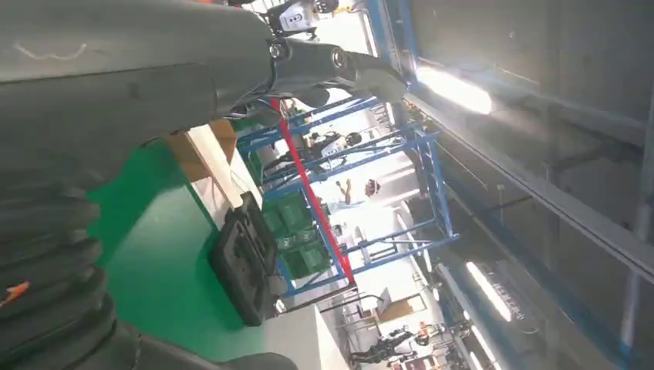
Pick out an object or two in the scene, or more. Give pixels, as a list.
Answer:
- grey bulk (92, 92)

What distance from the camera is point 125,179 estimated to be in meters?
0.62
